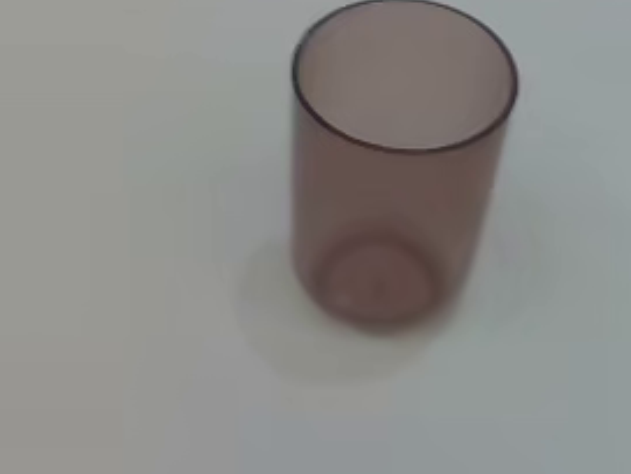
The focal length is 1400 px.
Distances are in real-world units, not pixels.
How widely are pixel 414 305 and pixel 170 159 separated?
0.112m

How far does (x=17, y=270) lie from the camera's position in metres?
0.464

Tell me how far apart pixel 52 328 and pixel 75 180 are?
6.6 centimetres

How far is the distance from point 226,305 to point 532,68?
0.169 m

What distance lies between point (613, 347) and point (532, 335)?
0.088 ft

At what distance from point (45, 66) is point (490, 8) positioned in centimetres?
17.7

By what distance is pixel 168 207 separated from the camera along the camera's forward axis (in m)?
0.487

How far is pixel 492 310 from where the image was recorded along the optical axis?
1.518 ft

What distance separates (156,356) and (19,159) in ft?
0.329

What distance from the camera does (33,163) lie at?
0.498 metres

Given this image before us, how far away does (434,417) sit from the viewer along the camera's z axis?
16.99 inches

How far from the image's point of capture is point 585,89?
540 millimetres

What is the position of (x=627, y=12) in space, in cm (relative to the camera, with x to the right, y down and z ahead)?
(12.8, -9.2, 57.5)

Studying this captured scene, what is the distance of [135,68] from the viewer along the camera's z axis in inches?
21.15

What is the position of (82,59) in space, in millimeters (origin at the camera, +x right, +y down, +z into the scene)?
(-86, -66, 539)

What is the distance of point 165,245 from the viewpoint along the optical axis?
18.72 inches

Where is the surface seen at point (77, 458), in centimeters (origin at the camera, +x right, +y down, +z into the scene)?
(-6.9, 6.5, 41.5)

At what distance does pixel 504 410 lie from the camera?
434 mm
